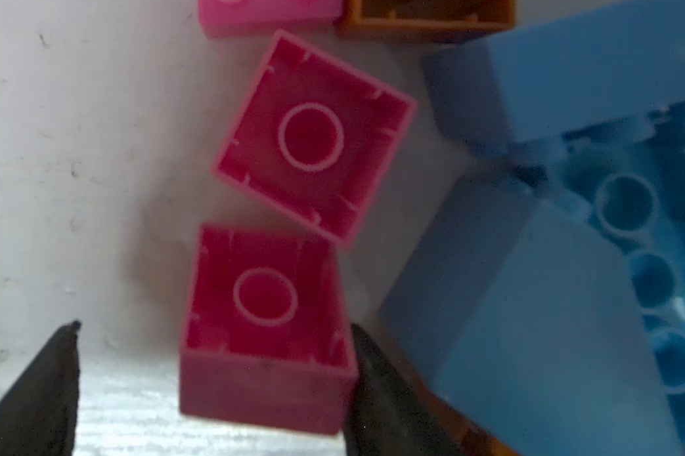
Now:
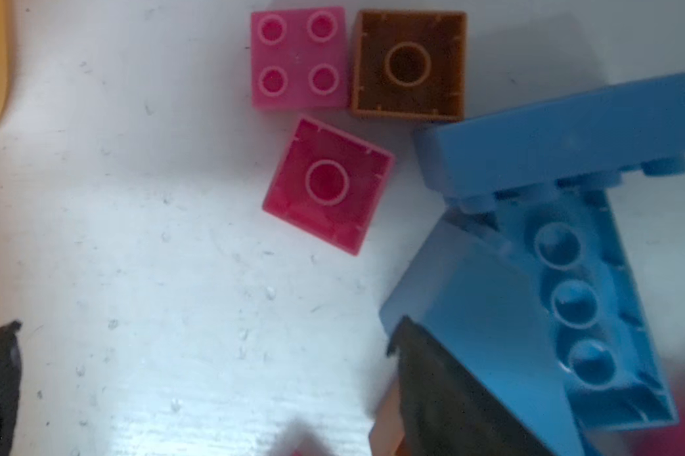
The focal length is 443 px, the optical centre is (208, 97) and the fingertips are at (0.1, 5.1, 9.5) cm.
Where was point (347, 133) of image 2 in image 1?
[334, 64]
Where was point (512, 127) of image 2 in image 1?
[595, 33]
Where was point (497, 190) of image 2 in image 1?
[570, 129]
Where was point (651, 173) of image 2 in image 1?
out of view
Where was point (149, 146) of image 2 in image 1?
[46, 94]
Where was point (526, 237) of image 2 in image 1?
[587, 197]
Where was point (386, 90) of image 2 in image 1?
out of view
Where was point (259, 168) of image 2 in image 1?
[211, 119]
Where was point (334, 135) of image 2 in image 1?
[322, 64]
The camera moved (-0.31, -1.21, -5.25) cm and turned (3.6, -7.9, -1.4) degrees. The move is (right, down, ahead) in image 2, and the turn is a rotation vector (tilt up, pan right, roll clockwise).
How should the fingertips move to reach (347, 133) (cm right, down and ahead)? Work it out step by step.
Match in image 1: (334, 64)
Lens distortion: small
With the camera's turn undone = (334, 64) rotated by (-3.6, 7.9, 1.4) degrees = (403, 95)
Disparity in x = 403 - 347 = 56 px
Pixels from centre = 403 - 208 = 195 px
Depth = (focal length * move right - pixels from centre * move ahead) / disparity = (443 * (-0.31) - 195 * (-5.25)) / 56 = (-137.33 - (-1023.75)) / 56 = 886.42 / 56 = 15.8 cm
Right of the camera = (x - centre x) * depth / focal length = (347 - 208) * 15.8 / 443 = 5.0 cm
Down from the camera = (y - centre y) * depth / focal length = (133 - 97) * 15.8 / 443 = 1.3 cm
Offset = (right, down, depth) - fingertips = (5.0, 1.3, 15.8) - (0.1, 5.1, 9.5) = (4.9, -3.8, 6.3) cm
Between the fingers? no
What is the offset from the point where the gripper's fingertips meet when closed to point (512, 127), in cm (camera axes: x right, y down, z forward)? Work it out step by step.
Match in image 1: (595, 33)
Lens distortion: small
With the camera's turn undone = (595, 33) rotated by (-3.6, 7.9, 1.4) degrees = (716, 65)
Disparity in x = 716 - 512 = 204 px
Pixels from centre = 716 - 208 = 508 px
Depth = (focal length * move right - pixels from centre * move ahead) / disparity = (443 * (-0.31) - 508 * (-5.25)) / 204 = (-137.33 - (-2667)) / 204 = 2529.67 / 204 = 12.4 cm
Right of the camera = (x - centre x) * depth / focal length = (512 - 208) * 12.4 / 443 = 8.5 cm
Down from the camera = (y - centre y) * depth / focal length = (127 - 97) * 12.4 / 443 = 0.8 cm
Offset = (right, down, depth) - fingertips = (8.5, 0.8, 12.4) - (0.1, 5.1, 9.5) = (8.4, -4.3, 2.9) cm
Between the fingers? no
